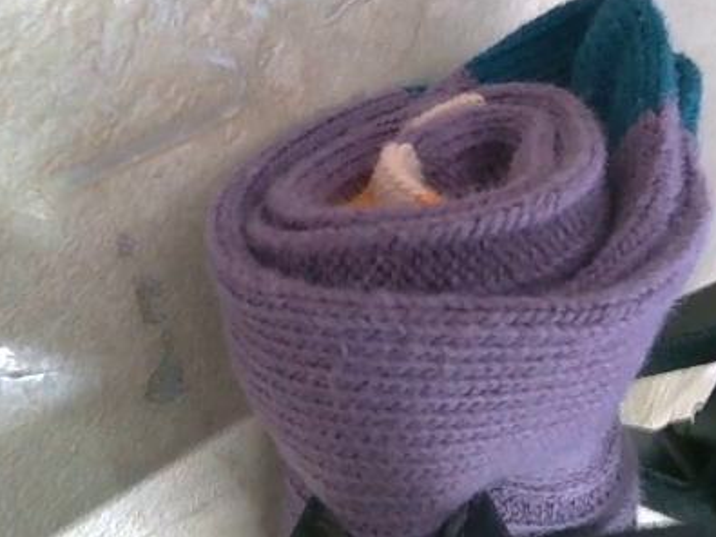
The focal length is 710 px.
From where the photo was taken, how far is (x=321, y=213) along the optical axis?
0.253 feet

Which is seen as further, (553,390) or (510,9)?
(510,9)

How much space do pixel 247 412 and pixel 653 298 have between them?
0.205ft

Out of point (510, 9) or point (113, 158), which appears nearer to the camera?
point (113, 158)

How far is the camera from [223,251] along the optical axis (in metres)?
0.078

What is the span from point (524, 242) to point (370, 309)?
0.056 ft

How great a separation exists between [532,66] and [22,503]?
8.8 centimetres

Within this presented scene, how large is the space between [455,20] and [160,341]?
6.7cm

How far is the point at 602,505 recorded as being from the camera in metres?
0.098

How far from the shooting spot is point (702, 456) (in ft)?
0.447

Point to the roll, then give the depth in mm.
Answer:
[464,341], 66 mm

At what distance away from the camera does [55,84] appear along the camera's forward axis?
75mm

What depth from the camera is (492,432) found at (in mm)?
71

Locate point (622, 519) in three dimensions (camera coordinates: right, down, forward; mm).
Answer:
(38, 36, 101)

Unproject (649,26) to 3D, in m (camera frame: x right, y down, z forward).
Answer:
(0.036, -0.030, 0.084)

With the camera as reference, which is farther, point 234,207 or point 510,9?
point 510,9

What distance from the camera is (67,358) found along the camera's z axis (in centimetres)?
8.6

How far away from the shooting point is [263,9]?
0.290ft
